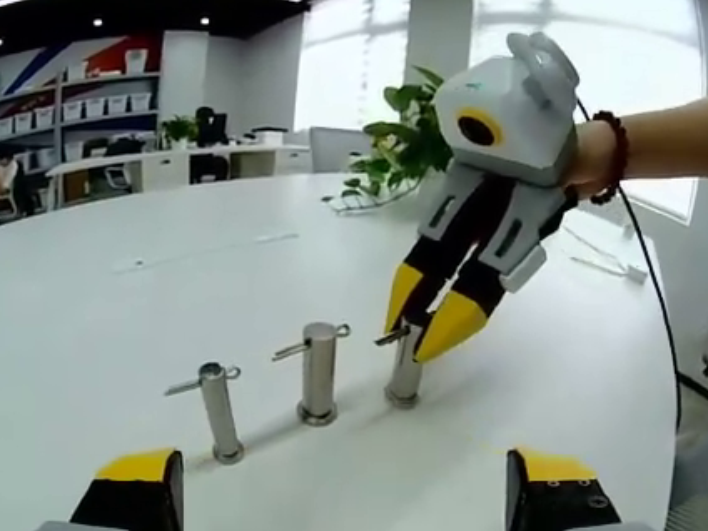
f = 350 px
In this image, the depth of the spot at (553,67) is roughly 13.3 centimeters.
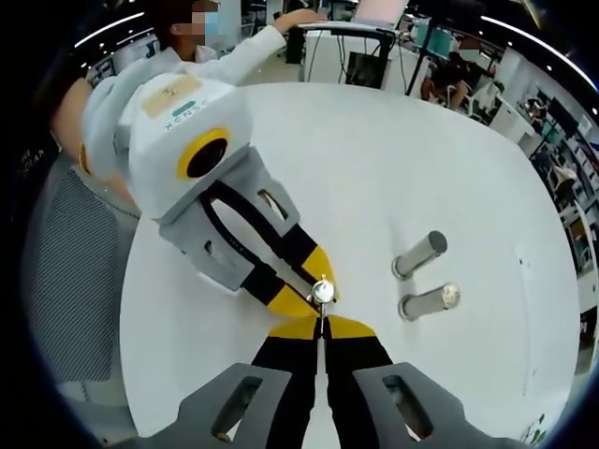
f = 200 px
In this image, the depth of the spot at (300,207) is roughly 20.9 centimeters.
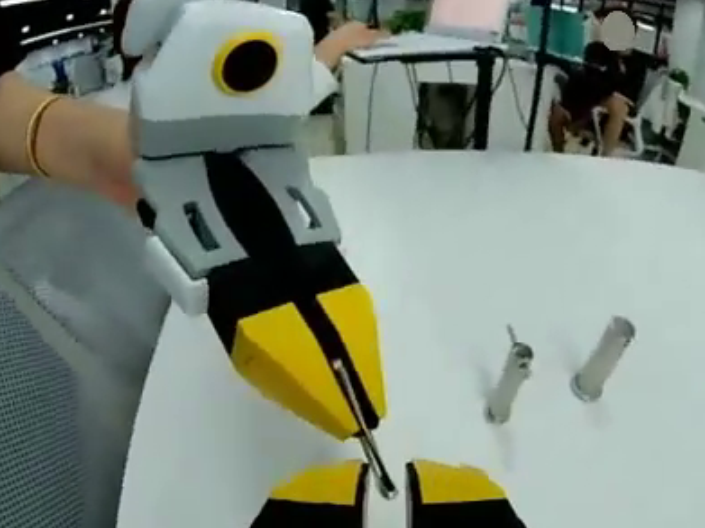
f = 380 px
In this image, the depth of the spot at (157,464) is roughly 19.5 centimeters.
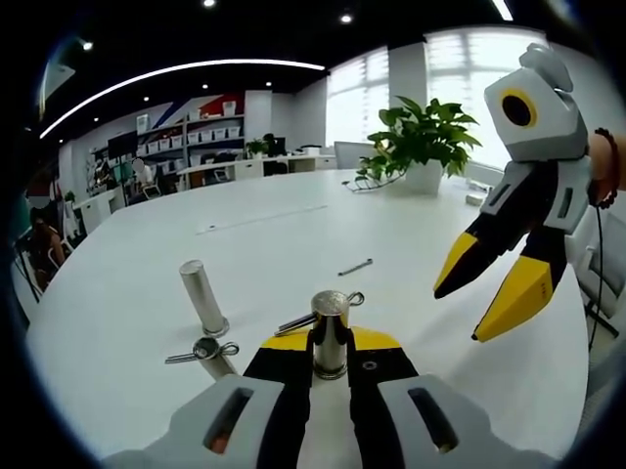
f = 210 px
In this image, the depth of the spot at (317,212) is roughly 43.6 centimeters.
